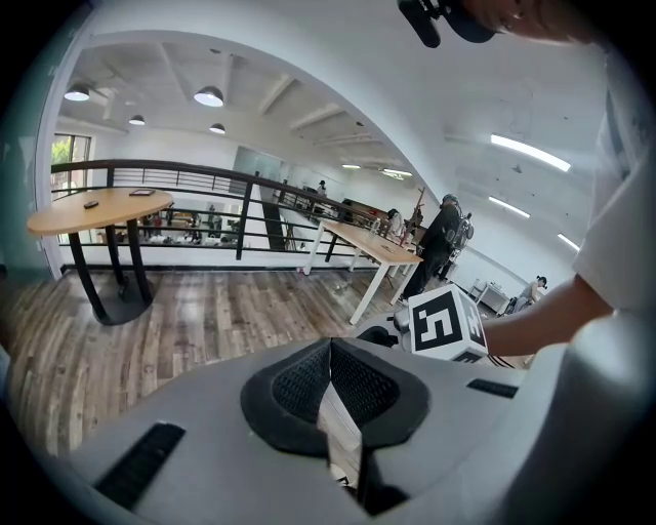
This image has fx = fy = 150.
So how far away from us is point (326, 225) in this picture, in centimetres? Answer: Roughly 168.7 cm.
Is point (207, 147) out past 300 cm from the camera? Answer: Yes.
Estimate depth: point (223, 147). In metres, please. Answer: About 4.478 m.
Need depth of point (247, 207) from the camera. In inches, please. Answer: Estimated at 54.6 in.
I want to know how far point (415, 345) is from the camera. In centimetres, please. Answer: Point (415, 345) sits about 14.0 cm away.
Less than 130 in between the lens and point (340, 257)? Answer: Yes.
